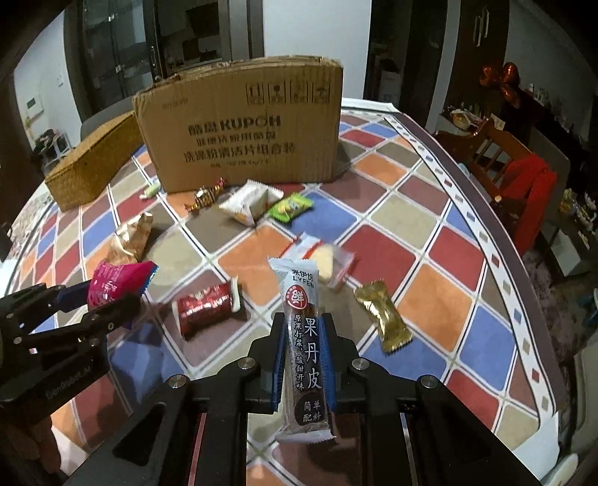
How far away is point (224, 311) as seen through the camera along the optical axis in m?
0.168

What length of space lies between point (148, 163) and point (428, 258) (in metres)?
0.486

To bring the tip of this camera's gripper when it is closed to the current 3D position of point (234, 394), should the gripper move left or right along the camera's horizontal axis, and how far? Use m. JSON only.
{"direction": "left", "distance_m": 0.021}

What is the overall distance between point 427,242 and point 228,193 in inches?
9.58

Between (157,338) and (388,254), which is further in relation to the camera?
(388,254)

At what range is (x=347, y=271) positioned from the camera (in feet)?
0.645

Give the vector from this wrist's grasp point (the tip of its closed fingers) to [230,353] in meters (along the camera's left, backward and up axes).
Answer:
(0.056, -0.030, -0.037)

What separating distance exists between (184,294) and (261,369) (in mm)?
149

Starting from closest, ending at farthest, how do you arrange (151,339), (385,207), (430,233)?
(151,339)
(430,233)
(385,207)

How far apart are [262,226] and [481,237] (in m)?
0.275

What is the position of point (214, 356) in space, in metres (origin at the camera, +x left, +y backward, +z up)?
(0.068, -0.157, -0.076)

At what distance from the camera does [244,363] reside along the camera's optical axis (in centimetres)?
7.3

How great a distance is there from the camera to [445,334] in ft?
0.543

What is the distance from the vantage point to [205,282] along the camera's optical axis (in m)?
0.197

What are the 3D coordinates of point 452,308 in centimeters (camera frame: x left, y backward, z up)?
(-14.0, -17.9, -4.8)

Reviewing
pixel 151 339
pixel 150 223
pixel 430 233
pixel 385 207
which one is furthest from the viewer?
pixel 385 207

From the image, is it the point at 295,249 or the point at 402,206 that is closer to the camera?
the point at 295,249

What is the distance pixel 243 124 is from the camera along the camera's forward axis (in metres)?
0.207

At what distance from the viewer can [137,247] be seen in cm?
19.9

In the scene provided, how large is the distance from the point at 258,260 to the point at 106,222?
261mm

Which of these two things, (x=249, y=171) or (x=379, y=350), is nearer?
(x=379, y=350)

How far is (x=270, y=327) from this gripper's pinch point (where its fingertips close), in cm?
5.5

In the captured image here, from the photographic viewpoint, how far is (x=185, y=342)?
0.162 m

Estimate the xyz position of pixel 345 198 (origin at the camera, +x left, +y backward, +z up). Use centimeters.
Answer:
(-5.1, -26.6, 7.1)

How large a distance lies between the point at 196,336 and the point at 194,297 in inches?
1.28

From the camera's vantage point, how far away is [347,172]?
30.1 centimetres

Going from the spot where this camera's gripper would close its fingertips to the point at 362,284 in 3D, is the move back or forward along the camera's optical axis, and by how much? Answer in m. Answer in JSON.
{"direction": "forward", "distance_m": 0.067}
